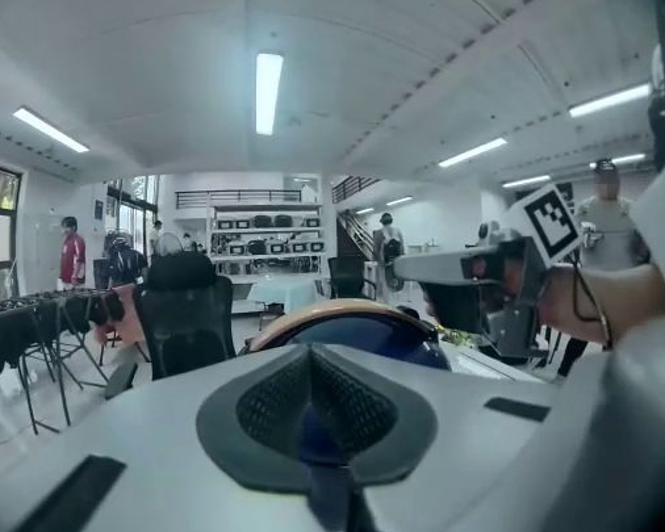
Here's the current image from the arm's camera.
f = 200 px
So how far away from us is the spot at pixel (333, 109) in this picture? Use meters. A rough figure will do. 2.09m.
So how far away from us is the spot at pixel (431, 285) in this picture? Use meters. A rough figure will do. 0.21m.
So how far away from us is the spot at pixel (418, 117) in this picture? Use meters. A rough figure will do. 2.23m.
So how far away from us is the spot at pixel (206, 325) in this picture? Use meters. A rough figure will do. 0.90m.
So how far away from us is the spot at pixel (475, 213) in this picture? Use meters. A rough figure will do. 4.25m.
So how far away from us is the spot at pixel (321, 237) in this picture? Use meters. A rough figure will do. 3.57m.
